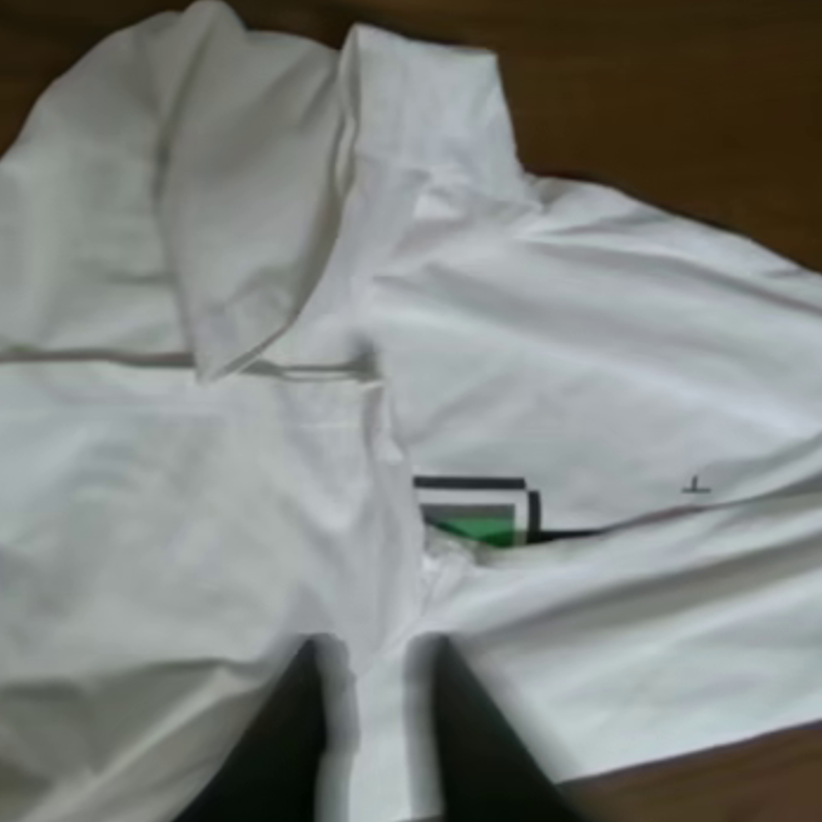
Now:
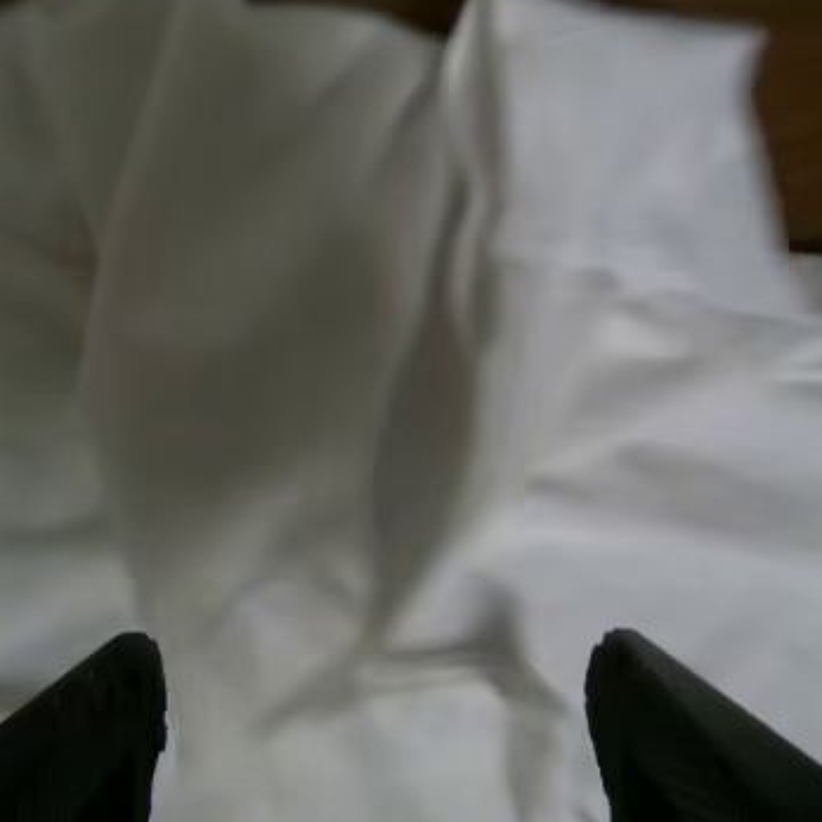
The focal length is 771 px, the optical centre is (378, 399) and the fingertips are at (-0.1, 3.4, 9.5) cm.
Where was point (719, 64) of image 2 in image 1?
[482, 68]
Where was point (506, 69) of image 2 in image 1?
[363, 66]
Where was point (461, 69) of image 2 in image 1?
[345, 67]
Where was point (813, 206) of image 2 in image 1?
[571, 155]
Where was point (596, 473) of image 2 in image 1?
[413, 276]
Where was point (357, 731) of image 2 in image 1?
[285, 390]
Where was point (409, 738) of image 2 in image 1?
[312, 408]
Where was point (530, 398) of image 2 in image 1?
[376, 231]
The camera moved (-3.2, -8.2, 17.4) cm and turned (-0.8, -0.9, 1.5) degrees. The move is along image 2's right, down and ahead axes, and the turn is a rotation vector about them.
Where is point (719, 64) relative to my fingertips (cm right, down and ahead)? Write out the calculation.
Same point in image 1: (482, 68)
Lens distortion: small
With the camera's turn undone = (482, 68) rotated by (0.8, 0.9, -1.5) degrees = (486, 52)
Shift in x = 486 - 719 = -233 px
Pixels from centre = 486 - 378 = 108 px
Depth = (focal length * move right - pixels from centre * move ahead) / shift = (771 * (-3.2) - 108 * 17.4) / (-233) = (-2467.2 - 1879.2) / (-233) = -4346.4 / (-233) = 18.7 cm
Right of the camera = (x - centre x) * depth / focal length = (719 - 378) * 18.7 / 771 = 8.3 cm
Down from the camera = (y - centre y) * depth / focal length = (64 - 399) * 18.7 / 771 = -8.1 cm
From the fingertips = (right, down, depth) - fingertips = (8.3, -8.1, 18.7) - (-0.1, 3.4, 9.5) = (8.4, -11.5, 9.2) cm
If I closed now, would that point be between the fingertips? no
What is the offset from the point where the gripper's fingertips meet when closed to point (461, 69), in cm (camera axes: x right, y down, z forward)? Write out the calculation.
Same point in image 1: (345, 67)
Lens distortion: small
With the camera's turn undone = (345, 67) rotated by (0.8, 0.9, -1.5) degrees = (348, 55)
Shift in x = 348 - 461 = -113 px
Pixels from centre = 348 - 378 = -30 px
Depth = (focal length * move right - pixels from centre * move ahead) / shift = (771 * (-3.2) - (-30) * 17.4) / (-113) = (-2467.2 - (-522)) / (-113) = -1945.2 / (-113) = 17.2 cm
Right of the camera = (x - centre x) * depth / focal length = (461 - 378) * 17.2 / 771 = 1.9 cm
Down from the camera = (y - centre y) * depth / focal length = (69 - 399) * 17.2 / 771 = -7.4 cm
From the fingertips = (right, down, depth) - fingertips = (1.9, -7.4, 17.2) - (-0.1, 3.4, 9.5) = (2.0, -10.8, 7.7) cm
If I closed now, would that point be between the fingertips? no
